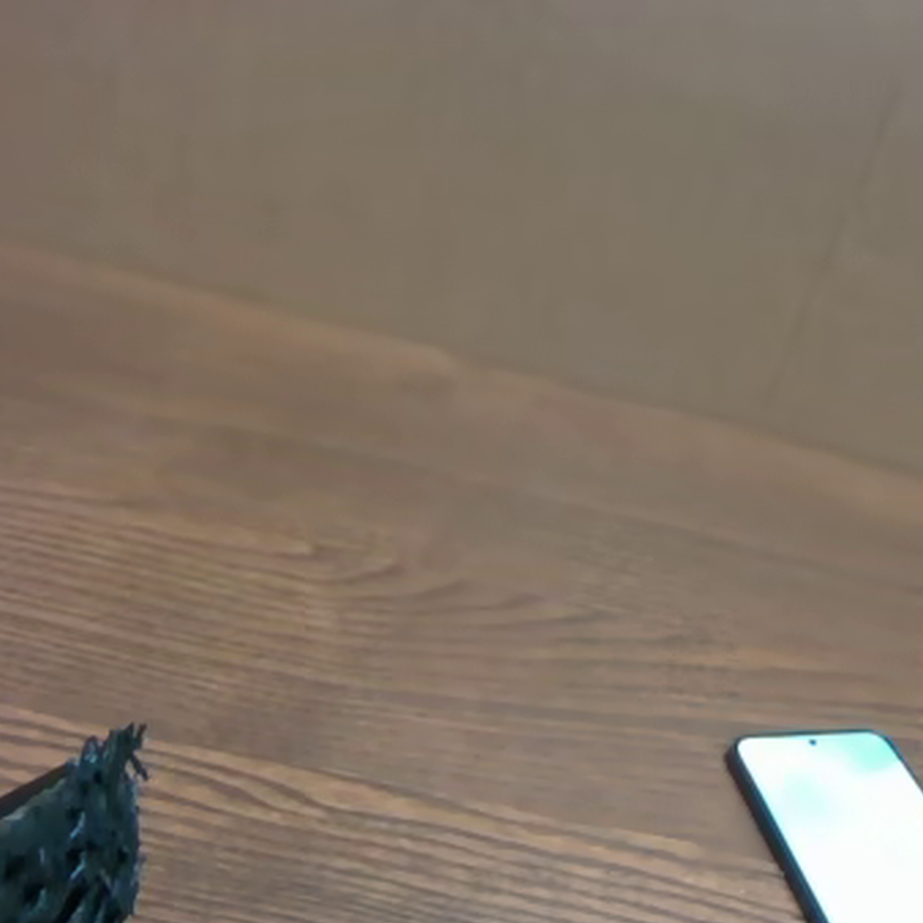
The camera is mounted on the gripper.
1. Tell me which way, left or right, the TCP should go for the phone at (867, 845).
[A] right
[B] left
A
2. Along the gripper's forward direction, how far do the fingertips have left to the phone at (867, 845)?
[A] 0.103 m
[B] 0.246 m
[C] 0.067 m
[D] 0.160 m
D
3. From what the wrist cam shows, up or down to be dead-on the phone at (867, 845)?
[A] down
[B] up
A
